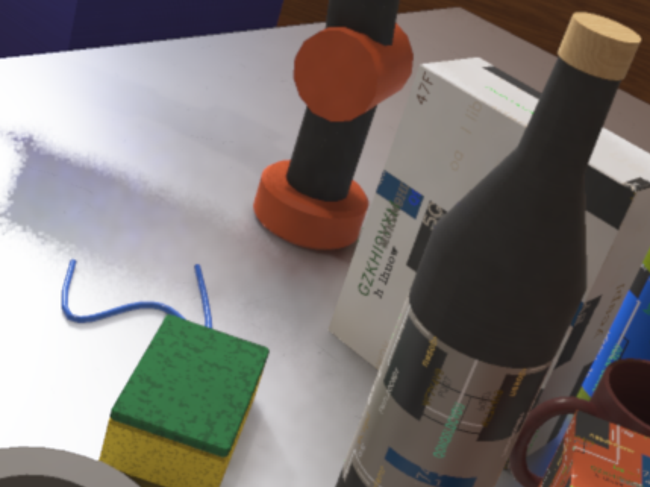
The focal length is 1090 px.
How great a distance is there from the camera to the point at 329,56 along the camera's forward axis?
0.779 metres

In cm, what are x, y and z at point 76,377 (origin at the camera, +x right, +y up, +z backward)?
(-14.4, -7.7, -64.0)

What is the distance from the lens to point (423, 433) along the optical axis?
515 millimetres

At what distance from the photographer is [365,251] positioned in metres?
0.717

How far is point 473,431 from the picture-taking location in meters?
0.510

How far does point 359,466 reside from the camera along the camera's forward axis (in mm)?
550

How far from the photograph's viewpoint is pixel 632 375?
638 mm

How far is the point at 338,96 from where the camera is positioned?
0.787 meters

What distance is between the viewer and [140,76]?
3.389 ft

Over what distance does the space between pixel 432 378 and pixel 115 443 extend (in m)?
0.178

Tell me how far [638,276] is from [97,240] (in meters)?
0.369

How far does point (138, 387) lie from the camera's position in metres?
0.587

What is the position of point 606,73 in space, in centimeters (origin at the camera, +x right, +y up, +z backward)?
(11.6, 7.0, -44.7)

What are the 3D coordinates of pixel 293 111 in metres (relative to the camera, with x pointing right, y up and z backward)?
(-0.031, 0.129, -1.066)
